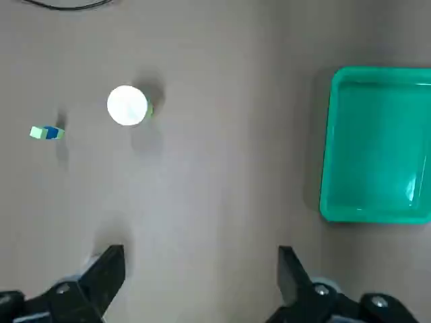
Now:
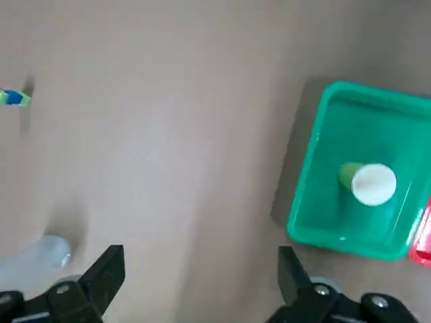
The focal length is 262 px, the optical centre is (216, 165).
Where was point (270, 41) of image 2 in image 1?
[276, 42]
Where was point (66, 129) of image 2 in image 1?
[100, 153]
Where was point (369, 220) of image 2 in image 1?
[394, 190]
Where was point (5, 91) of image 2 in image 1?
[45, 128]
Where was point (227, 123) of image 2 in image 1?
[249, 122]
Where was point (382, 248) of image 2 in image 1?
[412, 214]
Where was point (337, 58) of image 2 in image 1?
[339, 47]
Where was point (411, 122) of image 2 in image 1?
[417, 93]
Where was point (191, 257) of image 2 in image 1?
[234, 253]
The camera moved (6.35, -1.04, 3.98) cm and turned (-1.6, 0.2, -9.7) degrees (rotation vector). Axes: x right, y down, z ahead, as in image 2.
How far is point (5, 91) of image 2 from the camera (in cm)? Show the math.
Match in image 1: (45, 128)
Lens distortion: small
Without the rotation = (45, 128) rotated by (1.6, -0.2, 9.7) degrees = (52, 92)
Parallax in x = 52 - 5 = 47 px
Pixels from centre = 52 - 216 = -164 px
Depth = (focal length * move right - pixels from centre * move ahead) / parallax = (262 * 6.35 - (-164) * 3.98) / 47 = (1663.7 - (-652.72)) / 47 = 2316.42 / 47 = 49.3 cm
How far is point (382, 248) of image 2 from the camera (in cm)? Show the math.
Match in image 1: (412, 214)
Lens distortion: small
Without the rotation = (412, 214) rotated by (1.6, -0.2, 9.7) degrees = (399, 238)
Parallax in x = 399 - 382 = 17 px
Pixels from centre = 399 - 216 = 183 px
Depth = (focal length * move right - pixels from centre * move ahead) / parallax = (262 * 6.35 - 183 * 3.98) / 17 = (1663.7 - 728.34) / 17 = 935.36 / 17 = 55.0 cm
